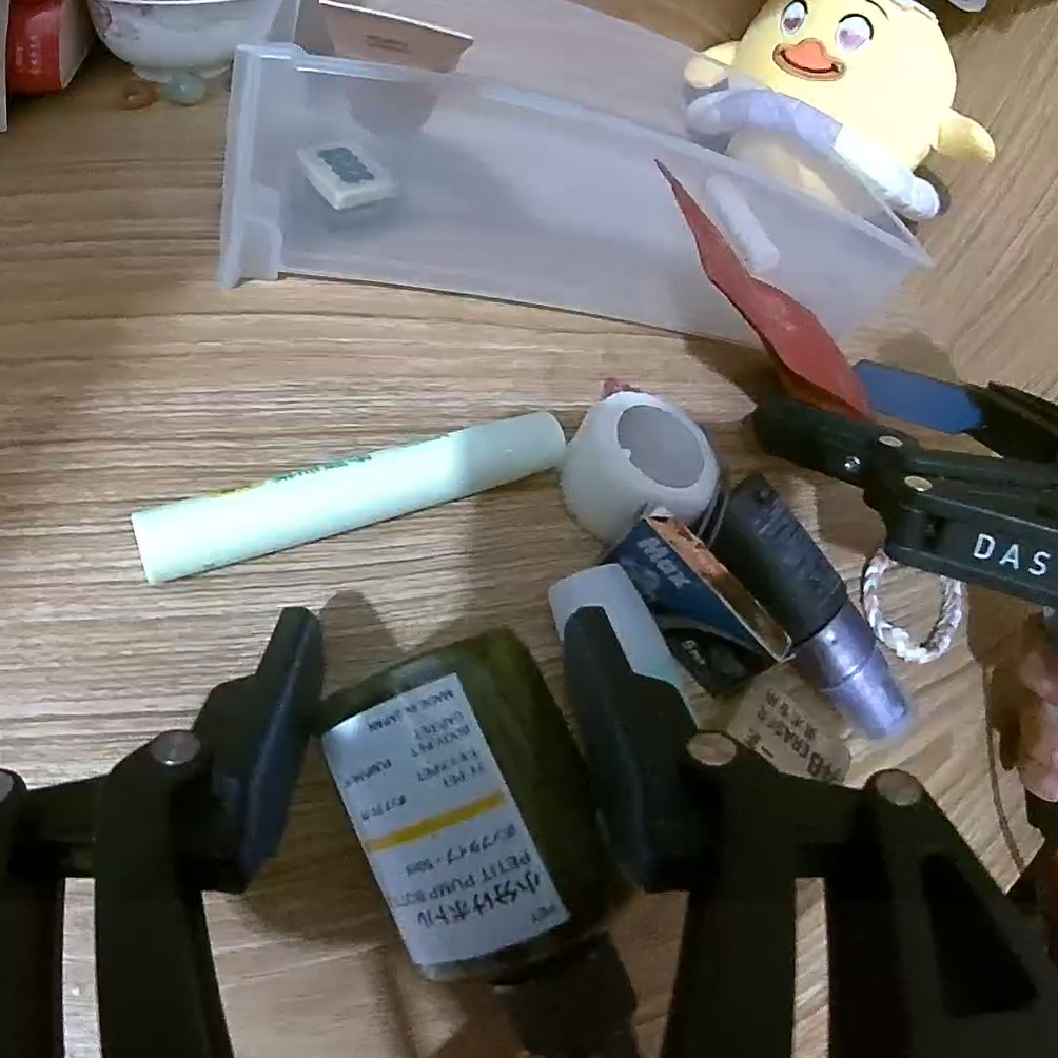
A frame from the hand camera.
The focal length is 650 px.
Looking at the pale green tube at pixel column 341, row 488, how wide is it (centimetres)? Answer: 1.5cm
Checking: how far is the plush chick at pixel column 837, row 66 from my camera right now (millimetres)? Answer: 269mm
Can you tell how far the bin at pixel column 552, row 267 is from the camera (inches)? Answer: 8.0in
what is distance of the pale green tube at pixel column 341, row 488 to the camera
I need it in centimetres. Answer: 14.1cm
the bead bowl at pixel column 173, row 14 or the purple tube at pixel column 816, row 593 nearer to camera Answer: the purple tube
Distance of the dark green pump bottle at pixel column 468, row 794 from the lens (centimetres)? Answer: 9.0cm
